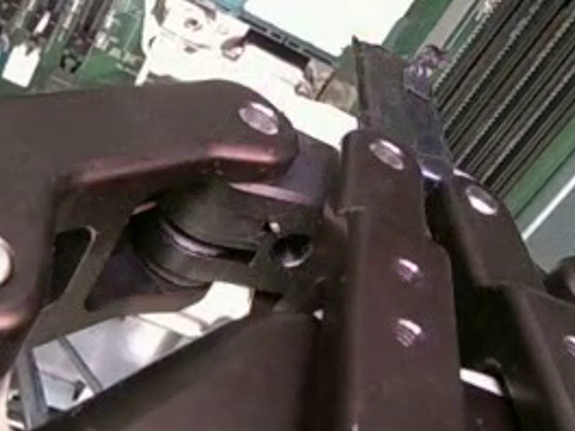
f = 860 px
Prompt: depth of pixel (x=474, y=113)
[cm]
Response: Approximately 23.5 centimetres.

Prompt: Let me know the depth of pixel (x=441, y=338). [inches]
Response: It's about 3.3 inches away.

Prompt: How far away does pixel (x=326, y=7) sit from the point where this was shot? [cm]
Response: 21.2 centimetres or so.

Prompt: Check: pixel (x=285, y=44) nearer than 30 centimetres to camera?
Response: yes

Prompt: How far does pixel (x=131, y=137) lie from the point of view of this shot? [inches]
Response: Maybe 3.8 inches.

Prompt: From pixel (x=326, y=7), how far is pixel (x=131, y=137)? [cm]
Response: Around 12.7 centimetres.

